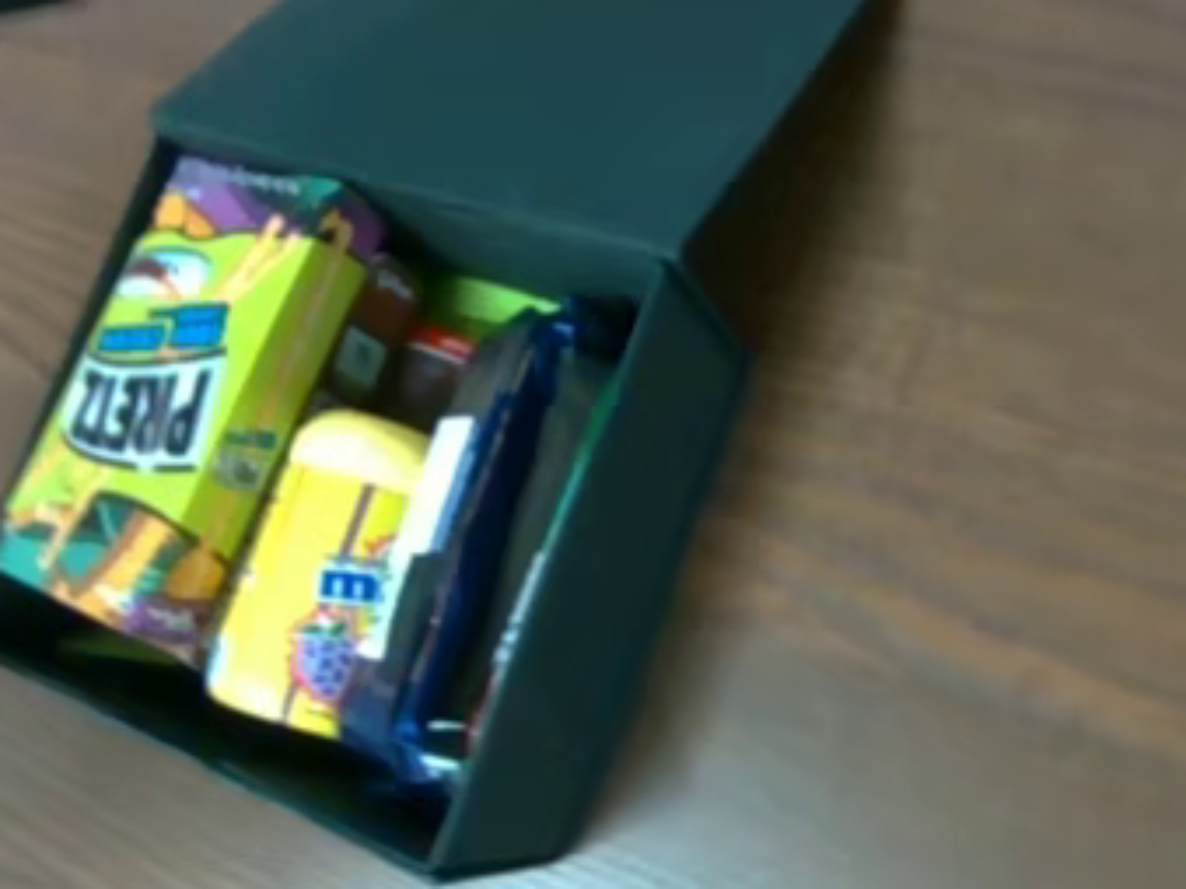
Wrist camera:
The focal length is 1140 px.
[request] Counting whichever dimension is longest, which is bigger, the yellow can or the yellow-green Pretz packet?
[reply] I'd go with the yellow-green Pretz packet.
[request] How far does the camera sit from the box at 544,99?
[reply] Somewhere near 0.356 meters.
[request] how far is the yellow can at 313,600 from the box at 544,99 in real life
[reply] roughly 0.171 meters
